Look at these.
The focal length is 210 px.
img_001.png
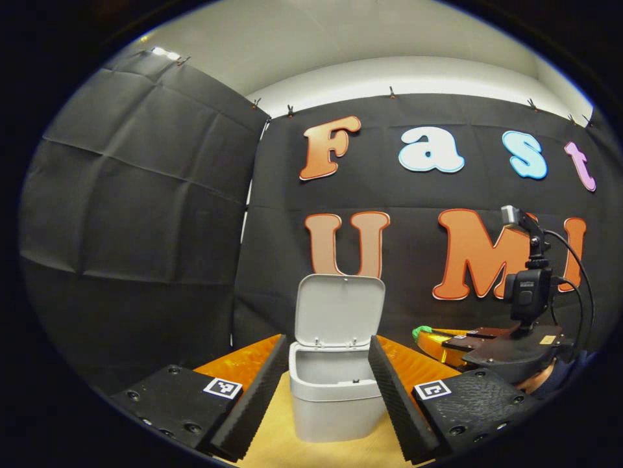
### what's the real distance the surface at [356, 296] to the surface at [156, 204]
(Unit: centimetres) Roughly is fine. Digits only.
71

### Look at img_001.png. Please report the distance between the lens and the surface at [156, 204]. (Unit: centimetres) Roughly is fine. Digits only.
56

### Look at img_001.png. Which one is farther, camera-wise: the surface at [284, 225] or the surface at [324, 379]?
surface at [284, 225]

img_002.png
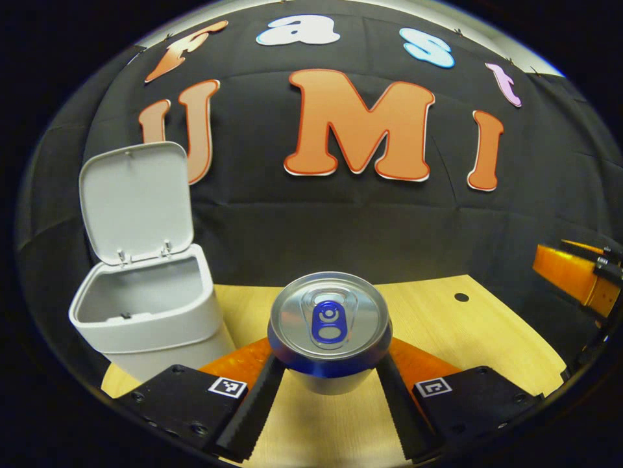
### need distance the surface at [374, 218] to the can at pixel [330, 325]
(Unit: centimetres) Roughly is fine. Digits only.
51

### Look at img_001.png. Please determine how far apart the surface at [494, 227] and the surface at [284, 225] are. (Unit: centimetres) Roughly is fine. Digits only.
83

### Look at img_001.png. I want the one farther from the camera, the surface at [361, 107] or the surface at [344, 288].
surface at [361, 107]

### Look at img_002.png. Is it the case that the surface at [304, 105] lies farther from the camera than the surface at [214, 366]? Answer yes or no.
yes

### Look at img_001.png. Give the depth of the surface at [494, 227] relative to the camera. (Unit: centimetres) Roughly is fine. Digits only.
48

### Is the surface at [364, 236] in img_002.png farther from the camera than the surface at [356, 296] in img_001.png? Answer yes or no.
yes

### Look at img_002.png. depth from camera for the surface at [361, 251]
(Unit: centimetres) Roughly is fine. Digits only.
61

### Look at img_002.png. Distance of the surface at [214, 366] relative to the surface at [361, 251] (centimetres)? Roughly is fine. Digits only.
57

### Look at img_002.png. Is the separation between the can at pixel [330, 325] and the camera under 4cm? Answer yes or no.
no

